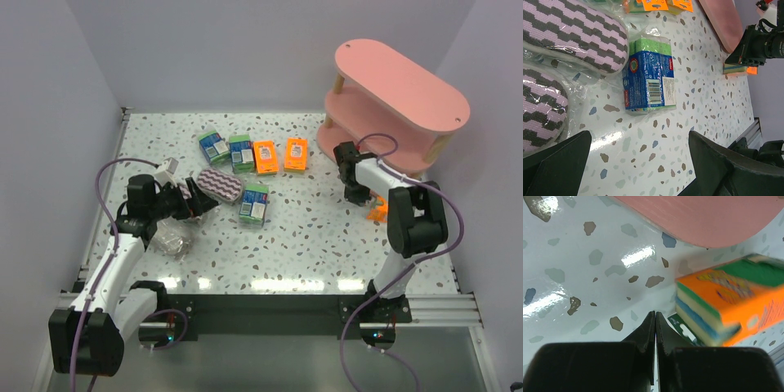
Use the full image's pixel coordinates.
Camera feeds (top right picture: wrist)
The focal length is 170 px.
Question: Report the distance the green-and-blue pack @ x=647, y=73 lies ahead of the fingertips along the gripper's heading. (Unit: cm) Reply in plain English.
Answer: 13.3 cm.

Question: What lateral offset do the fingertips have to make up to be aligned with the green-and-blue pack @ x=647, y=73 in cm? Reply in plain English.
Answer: Approximately 0.8 cm to the right.

